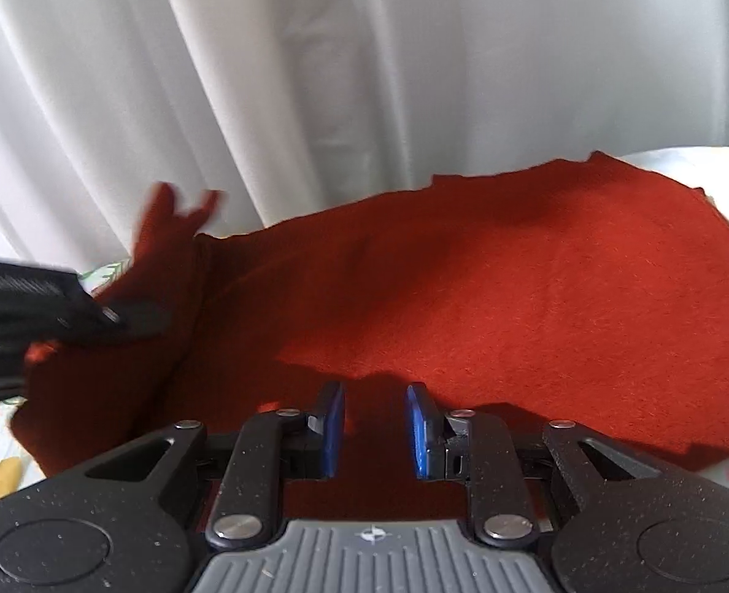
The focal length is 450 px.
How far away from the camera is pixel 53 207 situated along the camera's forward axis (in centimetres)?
43.0

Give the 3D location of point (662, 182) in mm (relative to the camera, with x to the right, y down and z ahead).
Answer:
(184, -69, 227)

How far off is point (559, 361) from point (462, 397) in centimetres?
4.3

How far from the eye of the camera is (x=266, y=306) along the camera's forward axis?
25.2cm

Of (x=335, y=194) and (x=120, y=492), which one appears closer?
(x=120, y=492)

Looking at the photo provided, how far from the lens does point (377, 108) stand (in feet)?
1.130

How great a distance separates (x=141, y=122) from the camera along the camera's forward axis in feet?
1.160

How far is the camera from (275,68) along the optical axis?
32.4 cm

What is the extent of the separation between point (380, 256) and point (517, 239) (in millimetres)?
76

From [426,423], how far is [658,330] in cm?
13.1

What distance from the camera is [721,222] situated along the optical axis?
7.37 inches

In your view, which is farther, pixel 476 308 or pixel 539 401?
pixel 476 308

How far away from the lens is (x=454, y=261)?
9.10 inches

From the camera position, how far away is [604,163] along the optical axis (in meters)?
0.268

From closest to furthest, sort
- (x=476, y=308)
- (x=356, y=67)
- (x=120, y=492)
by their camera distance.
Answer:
(x=120, y=492), (x=476, y=308), (x=356, y=67)

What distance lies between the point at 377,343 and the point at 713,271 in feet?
0.566

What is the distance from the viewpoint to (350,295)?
23.8cm

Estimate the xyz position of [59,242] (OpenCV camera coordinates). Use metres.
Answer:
(-0.379, -0.063, 0.463)

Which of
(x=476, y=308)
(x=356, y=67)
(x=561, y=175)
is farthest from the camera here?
(x=356, y=67)

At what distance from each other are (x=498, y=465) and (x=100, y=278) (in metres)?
0.470

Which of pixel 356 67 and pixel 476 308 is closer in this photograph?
pixel 476 308

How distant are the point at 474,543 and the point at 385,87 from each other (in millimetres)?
342

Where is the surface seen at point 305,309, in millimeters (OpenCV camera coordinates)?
(-32, 7, 241)
